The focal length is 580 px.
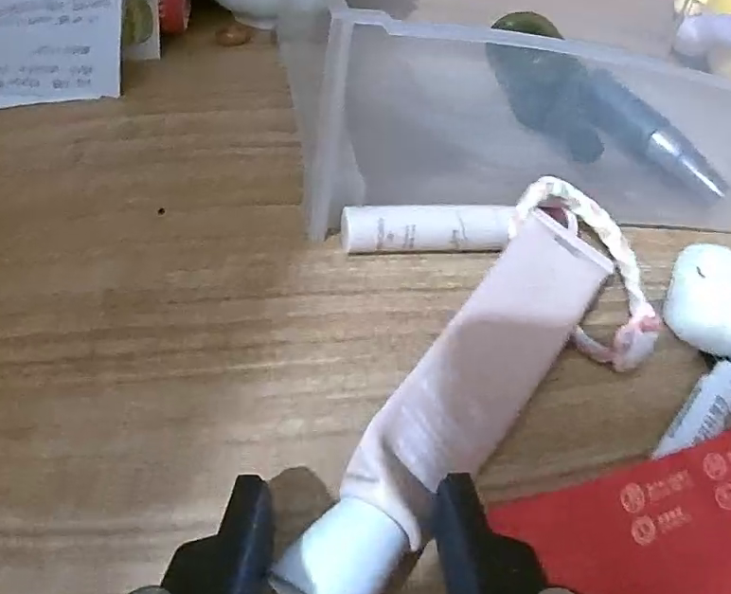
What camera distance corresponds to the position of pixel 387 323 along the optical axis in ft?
0.568

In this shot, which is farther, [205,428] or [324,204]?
[324,204]

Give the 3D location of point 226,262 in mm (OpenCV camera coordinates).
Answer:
(-44, -11, 183)

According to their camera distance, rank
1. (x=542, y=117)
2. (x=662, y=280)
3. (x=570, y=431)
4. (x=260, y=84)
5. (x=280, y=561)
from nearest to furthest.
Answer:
1. (x=280, y=561)
2. (x=570, y=431)
3. (x=542, y=117)
4. (x=662, y=280)
5. (x=260, y=84)

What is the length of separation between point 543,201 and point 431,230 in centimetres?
4.1

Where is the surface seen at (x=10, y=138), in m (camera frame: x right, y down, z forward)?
(-0.159, -0.075, 0.222)

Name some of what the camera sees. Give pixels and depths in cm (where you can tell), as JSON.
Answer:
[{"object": "pink tube", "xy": [480, 369], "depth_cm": 14.2}, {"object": "white cap", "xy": [343, 573], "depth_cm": 10.2}, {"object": "clear plastic bin", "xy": [556, 114]}]

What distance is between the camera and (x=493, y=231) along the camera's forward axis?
194 millimetres

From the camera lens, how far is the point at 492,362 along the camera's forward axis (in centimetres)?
14.4

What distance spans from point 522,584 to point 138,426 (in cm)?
10.2

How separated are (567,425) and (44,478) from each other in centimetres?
14.1

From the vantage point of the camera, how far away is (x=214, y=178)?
0.213 m

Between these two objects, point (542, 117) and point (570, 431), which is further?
point (542, 117)

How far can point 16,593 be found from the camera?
0.103 m

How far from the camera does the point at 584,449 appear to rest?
0.151 m

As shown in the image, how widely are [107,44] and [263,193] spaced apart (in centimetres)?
11.5

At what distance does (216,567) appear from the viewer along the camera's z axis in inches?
3.29

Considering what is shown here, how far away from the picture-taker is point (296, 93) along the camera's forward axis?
0.776 feet
